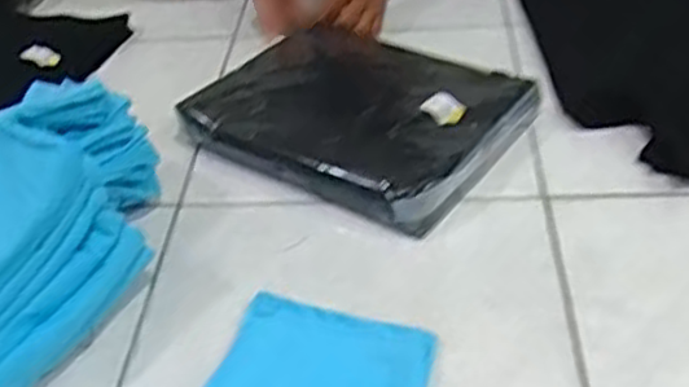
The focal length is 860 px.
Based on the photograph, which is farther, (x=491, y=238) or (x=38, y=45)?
(x=38, y=45)

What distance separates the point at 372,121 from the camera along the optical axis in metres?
0.952

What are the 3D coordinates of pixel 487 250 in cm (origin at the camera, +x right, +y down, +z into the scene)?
(14.0, 5.6, 84.1)

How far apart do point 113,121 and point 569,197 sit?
0.472 metres

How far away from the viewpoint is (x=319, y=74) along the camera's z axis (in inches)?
41.21

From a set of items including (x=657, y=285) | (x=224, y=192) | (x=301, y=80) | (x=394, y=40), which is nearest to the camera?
(x=657, y=285)

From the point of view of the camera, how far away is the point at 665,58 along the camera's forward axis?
1.054 metres

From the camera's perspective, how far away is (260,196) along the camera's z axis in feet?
3.047

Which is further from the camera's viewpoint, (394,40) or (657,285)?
(394,40)

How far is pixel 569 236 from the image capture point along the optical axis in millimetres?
850

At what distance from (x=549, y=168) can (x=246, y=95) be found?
35.7 cm

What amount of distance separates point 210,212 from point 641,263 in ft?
1.438

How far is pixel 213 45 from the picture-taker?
47.36 inches

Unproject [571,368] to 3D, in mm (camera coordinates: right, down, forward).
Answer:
(190, 146, 722)

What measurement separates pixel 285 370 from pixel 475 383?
6.26 inches

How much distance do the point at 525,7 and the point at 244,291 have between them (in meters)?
0.640

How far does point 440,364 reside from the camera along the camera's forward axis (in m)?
0.730

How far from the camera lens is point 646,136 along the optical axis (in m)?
0.949

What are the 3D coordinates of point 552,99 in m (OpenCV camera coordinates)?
(0.244, -0.111, 1.015)

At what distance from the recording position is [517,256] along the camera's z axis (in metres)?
0.831

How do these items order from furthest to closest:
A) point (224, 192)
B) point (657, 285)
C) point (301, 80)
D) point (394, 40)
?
point (394, 40)
point (301, 80)
point (224, 192)
point (657, 285)

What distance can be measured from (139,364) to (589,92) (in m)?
0.603

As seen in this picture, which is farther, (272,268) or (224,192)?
(224,192)
